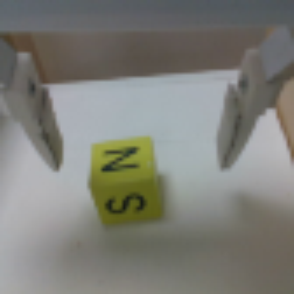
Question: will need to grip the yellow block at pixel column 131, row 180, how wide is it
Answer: 3.5 cm

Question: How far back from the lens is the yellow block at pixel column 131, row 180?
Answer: 19.1 cm

